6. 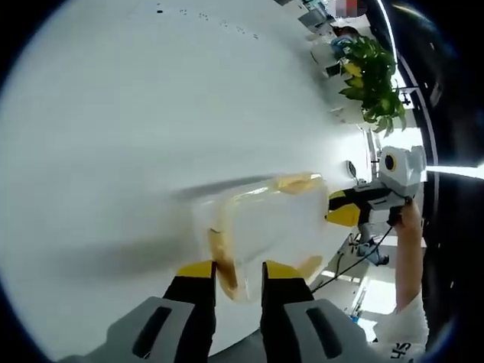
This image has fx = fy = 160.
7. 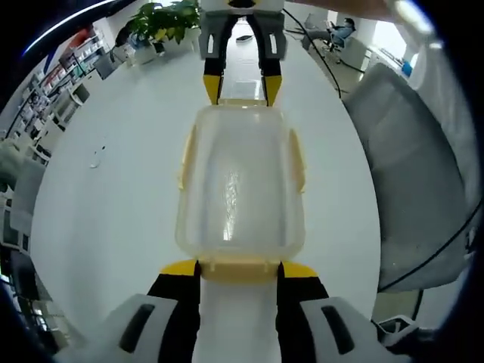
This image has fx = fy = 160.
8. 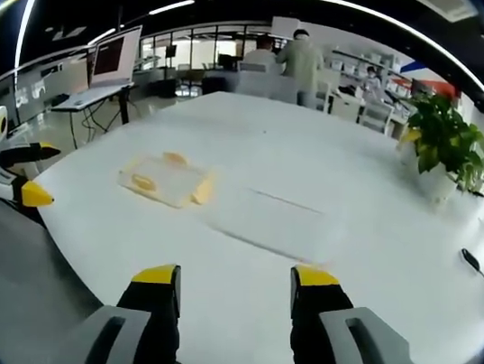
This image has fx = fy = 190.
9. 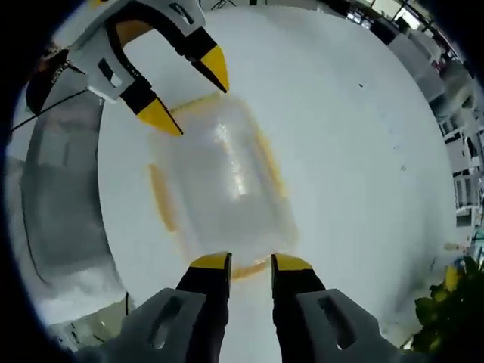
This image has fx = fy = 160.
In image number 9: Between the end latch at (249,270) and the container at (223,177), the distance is 13.1 centimetres.
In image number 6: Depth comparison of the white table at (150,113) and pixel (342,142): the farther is pixel (342,142).
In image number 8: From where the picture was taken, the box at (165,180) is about 34.9 centimetres away.
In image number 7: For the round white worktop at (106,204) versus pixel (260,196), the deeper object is the round white worktop at (106,204).
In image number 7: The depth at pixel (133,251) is 19.4 centimetres.
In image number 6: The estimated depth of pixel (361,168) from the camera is 75.2 centimetres.
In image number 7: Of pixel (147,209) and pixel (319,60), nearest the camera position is pixel (147,209).
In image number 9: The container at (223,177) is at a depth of 21.2 centimetres.
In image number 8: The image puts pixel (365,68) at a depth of 389.5 centimetres.
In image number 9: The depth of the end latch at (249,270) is 19.5 centimetres.
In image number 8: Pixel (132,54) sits 52.8 centimetres from the camera.
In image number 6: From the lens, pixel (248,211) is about 18.7 centimetres away.
